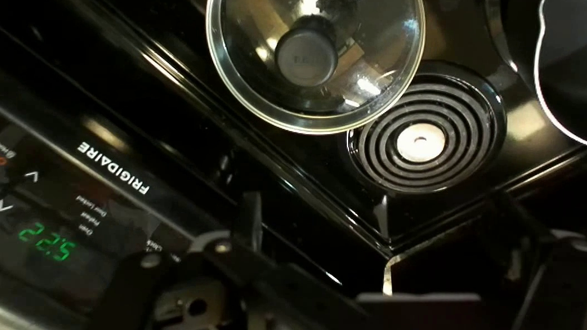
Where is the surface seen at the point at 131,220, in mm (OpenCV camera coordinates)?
(-129, 45, 327)

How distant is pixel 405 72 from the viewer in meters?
0.410

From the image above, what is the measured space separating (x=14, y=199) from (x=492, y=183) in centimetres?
48.3

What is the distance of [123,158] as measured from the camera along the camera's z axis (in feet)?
1.113

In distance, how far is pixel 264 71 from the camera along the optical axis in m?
0.443

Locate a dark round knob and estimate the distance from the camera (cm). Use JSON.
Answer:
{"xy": [307, 59], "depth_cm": 34.4}

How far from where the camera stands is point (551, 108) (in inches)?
13.28

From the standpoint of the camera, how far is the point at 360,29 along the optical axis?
403 millimetres

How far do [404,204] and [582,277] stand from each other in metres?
0.443

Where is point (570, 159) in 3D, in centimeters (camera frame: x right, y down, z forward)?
(31.1, -0.6, 45.7)

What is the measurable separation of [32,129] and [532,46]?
1.232 feet

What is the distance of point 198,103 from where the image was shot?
0.461 meters

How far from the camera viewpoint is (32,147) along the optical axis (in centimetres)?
30.1

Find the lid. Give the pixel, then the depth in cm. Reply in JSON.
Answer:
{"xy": [352, 36], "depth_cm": 40.8}

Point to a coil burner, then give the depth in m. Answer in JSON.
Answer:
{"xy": [420, 142], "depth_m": 0.462}

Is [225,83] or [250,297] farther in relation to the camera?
[225,83]

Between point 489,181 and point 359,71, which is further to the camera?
point 489,181

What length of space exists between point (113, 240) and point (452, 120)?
354 mm

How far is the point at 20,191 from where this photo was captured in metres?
0.287

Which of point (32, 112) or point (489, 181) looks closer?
point (32, 112)
